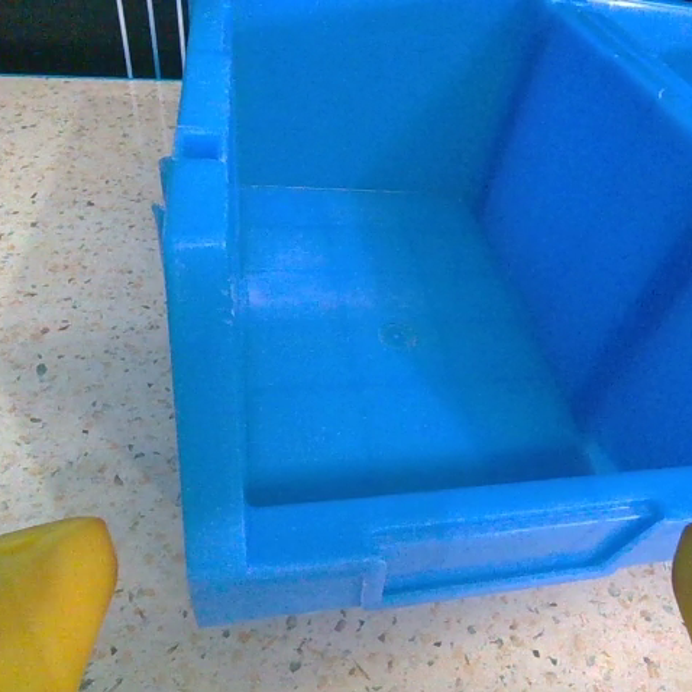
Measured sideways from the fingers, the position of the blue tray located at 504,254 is two inches to the right.
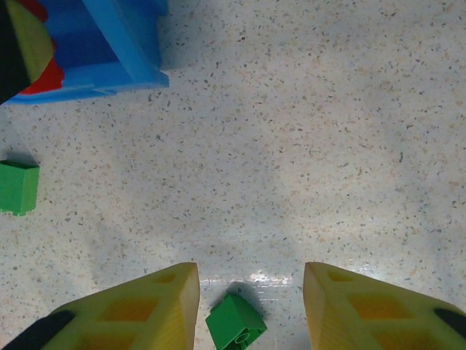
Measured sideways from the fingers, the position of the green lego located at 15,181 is eight inches to the left.
